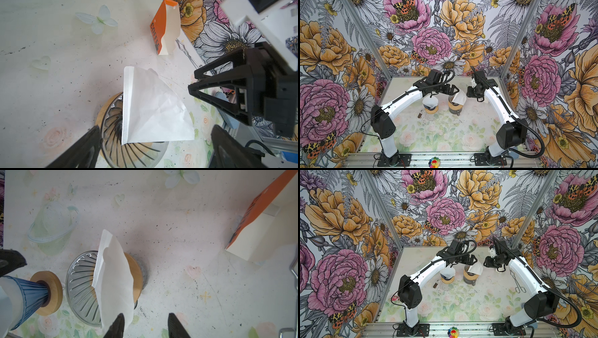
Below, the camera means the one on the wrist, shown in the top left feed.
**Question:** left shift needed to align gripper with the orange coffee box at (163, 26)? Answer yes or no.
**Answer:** No.

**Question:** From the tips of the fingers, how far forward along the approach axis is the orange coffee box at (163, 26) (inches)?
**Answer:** Approximately 12.9in.

